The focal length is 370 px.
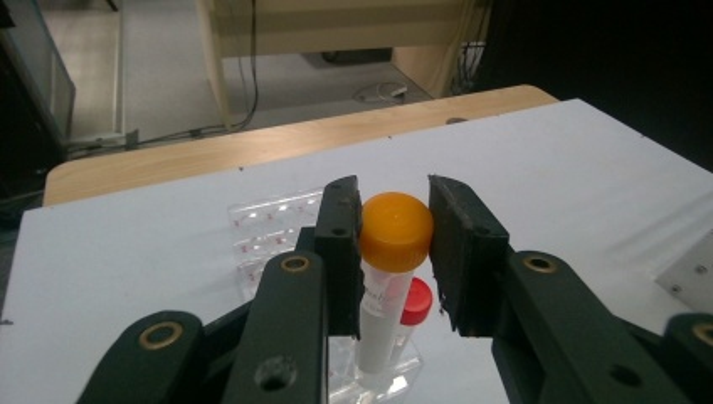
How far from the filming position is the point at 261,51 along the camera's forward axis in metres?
1.462

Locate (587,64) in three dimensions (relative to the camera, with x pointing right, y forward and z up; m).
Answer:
(0.721, 1.127, 0.427)

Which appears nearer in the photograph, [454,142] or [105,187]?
[105,187]

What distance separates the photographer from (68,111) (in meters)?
1.450

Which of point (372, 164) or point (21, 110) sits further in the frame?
point (21, 110)

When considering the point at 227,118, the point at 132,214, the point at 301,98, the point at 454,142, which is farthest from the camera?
the point at 301,98

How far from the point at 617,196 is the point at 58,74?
189.9 cm

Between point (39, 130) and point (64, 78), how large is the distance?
20.45 inches

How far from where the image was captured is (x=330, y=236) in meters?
0.077

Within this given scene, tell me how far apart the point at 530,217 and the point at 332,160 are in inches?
9.31

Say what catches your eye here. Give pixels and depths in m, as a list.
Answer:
- orange-capped tube (392, 253): 0.096 m

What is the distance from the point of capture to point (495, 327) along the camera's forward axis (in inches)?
3.19

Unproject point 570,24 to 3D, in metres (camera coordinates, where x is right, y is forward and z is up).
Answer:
(0.688, 1.159, 0.569)

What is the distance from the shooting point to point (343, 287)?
0.080 m

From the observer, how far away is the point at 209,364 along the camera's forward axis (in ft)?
0.204

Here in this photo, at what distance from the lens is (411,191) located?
1.371 ft

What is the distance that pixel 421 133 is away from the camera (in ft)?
1.670

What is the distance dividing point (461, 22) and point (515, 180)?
153.8cm
